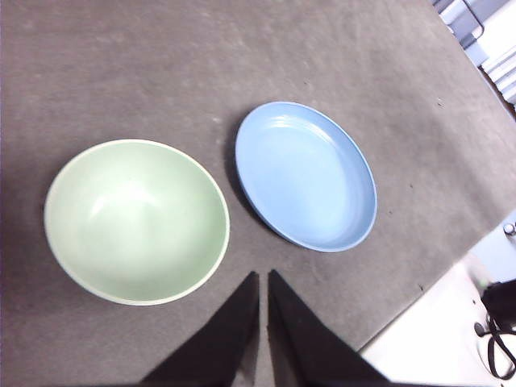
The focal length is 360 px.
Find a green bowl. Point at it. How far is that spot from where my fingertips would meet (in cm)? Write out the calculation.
Where the fingertips would meet: pixel (267, 281), depth: about 12.3 cm
Green bowl: pixel (137, 217), depth: about 33.3 cm
Ahead = object depth - fingertip depth = 33.3 - 12.3 = 21.0 cm
Right of the fingertips: about -11.6 cm
Down from the fingertips: about -0.8 cm
Straight-line distance = sqrt(ahead^2 + right^2 + down^2) = sqrt(21.0^2 + (-11.6)^2 + (-0.8)^2) = 24.0 cm
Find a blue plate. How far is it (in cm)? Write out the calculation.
Pixel: (307, 181)
Opposite edges: (245, 117), (365, 237)
Span in the image = sqrt((365 - 245)^2 + (237 - 117)^2) = 170 px
Real span: about 19.8 cm
Distance = focal length * real span / span in the image = 360 * 19.8 / 170 = 41.9 cm
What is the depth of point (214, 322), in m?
0.088
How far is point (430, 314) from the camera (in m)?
0.459
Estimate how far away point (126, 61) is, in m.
0.403
